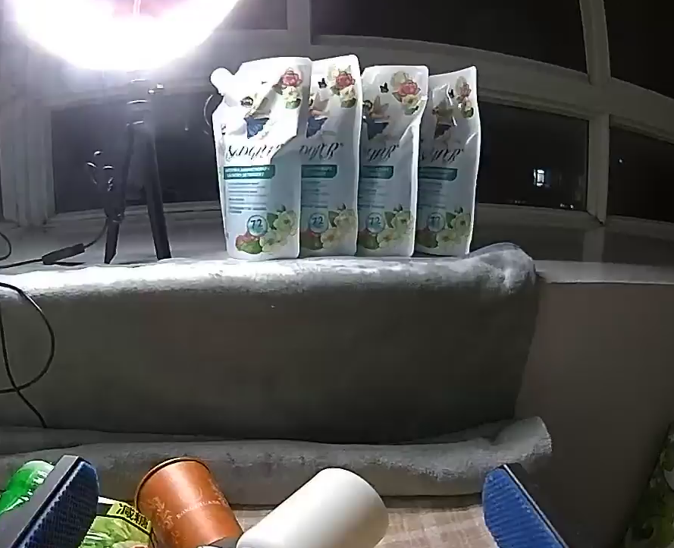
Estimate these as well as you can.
- farther from viewpoint pixel <352, 285> vs pixel <376, 83>: pixel <376, 83>
- pixel <569, 463> or pixel <324, 279> farther away: pixel <569, 463>
- pixel <139, 58> ↔ pixel <324, 279> distance (cm): 30
